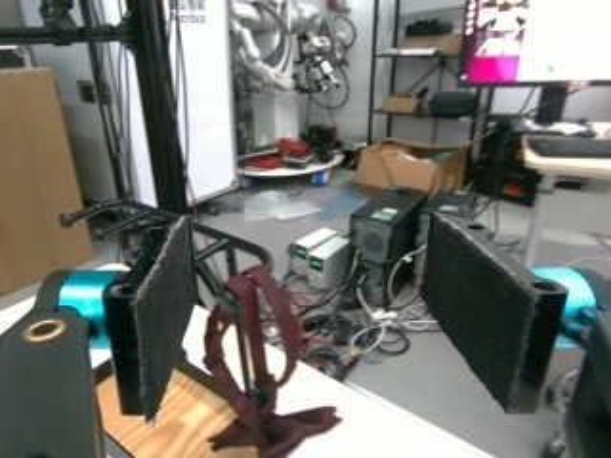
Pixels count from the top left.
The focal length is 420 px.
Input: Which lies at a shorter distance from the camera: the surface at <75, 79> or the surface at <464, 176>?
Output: the surface at <75, 79>
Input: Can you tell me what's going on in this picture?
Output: A gripper with two black padded fingers is held open over a white table in a cluttered lab, with computer equipment, tangled cables, a cardboard box and a white robot arm in the background.
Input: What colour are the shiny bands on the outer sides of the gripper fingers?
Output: Bright turquoise blue
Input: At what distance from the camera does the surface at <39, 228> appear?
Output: 1.67 m
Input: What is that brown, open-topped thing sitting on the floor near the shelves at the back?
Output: It's an open cardboard box.
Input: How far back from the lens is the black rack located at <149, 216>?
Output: 0.32 m
